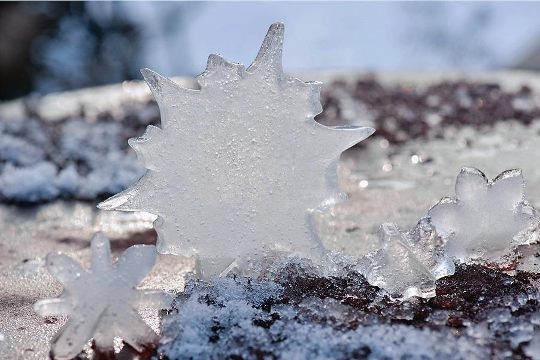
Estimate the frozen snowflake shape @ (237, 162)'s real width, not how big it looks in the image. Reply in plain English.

Somewhere near 0.082 m.

